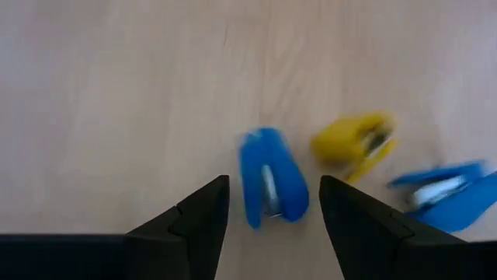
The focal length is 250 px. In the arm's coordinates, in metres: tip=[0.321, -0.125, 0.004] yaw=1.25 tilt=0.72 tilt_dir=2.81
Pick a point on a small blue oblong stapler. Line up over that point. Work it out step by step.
Small blue oblong stapler: at (268, 179)
Where the gripper would land: (274, 186)
Gap right in the picture ≈ -0.003 m
Gap up in the picture ≈ 0.002 m
Picture right, in the arm's axes = (cos(yaw), sin(yaw)) = (cos(1.25), sin(1.25)) = (0.315, 0.949)
Picture up, in the arm's axes = (-sin(yaw), cos(yaw)) = (-0.949, 0.315)
Move = gap right * picture right + gap up * picture up = -0.003 * (0.315, 0.949) + 0.002 * (-0.949, 0.315) = (-0.003, -0.002) m
New position = tip + move = (0.321, -0.125) + (-0.003, -0.002) = (0.318, -0.127) m
Distance to move = sqrt((-0.003)^2 + (-0.002)^2) = 0.004 m
Lined up already (within 0.02 m)? 0.004 < 0.02, so yes
